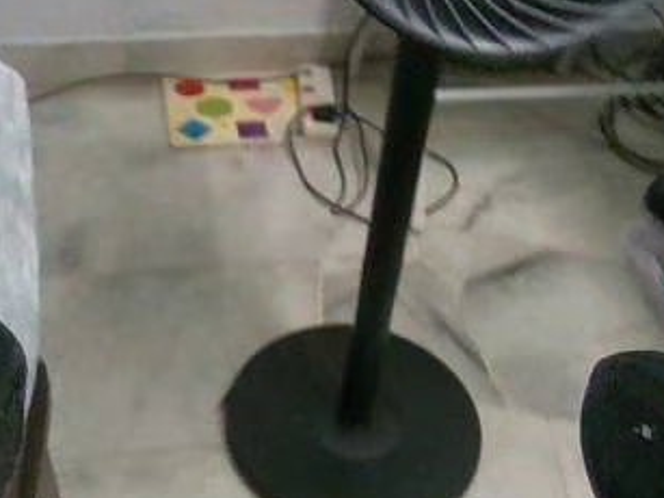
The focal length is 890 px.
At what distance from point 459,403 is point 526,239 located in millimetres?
341

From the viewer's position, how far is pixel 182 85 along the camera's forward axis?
1453 mm

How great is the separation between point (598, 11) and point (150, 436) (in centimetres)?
64.6

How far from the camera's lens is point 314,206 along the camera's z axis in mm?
1278

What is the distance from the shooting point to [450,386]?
3.411 feet

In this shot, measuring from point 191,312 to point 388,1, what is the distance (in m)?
0.65

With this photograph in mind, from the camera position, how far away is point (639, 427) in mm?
92

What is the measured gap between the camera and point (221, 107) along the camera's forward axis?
4.670 feet

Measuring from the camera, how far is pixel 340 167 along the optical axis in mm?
1351

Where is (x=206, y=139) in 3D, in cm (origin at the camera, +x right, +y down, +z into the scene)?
(-19.7, -16.6, 136.2)

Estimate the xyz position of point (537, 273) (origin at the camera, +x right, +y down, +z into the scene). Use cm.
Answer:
(27.6, 3.7, 122.7)

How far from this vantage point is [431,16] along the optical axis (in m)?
0.55

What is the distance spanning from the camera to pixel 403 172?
2.477ft

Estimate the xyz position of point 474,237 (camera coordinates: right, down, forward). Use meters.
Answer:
(0.197, -0.013, 1.264)

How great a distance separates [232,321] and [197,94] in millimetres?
496

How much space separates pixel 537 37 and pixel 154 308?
67.5 centimetres

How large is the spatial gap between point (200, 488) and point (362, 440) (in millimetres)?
186

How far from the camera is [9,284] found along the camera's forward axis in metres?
0.25
